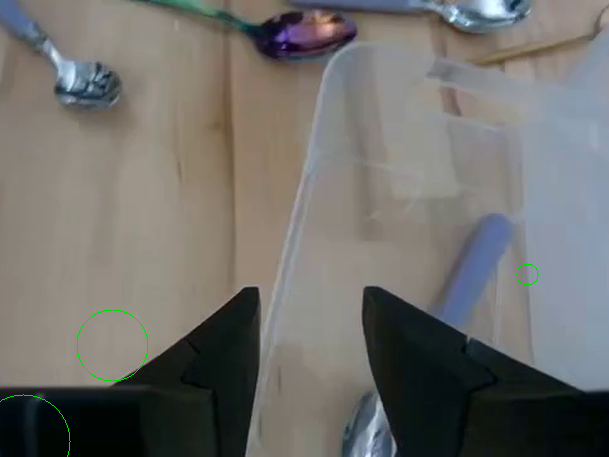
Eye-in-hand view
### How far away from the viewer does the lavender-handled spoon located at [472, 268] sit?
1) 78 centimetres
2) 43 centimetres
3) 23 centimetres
3

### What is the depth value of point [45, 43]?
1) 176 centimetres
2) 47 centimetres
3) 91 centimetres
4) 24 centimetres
4

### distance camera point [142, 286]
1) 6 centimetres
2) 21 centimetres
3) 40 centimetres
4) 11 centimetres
2

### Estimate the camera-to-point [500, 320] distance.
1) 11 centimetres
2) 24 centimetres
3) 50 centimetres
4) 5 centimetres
2

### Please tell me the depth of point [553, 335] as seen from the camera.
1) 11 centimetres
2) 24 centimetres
2

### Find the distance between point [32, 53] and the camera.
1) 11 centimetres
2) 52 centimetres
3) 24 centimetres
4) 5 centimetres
3

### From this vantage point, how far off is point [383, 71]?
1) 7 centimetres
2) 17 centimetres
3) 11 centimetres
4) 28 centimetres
4

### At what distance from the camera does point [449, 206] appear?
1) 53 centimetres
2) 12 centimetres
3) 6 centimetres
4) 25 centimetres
4

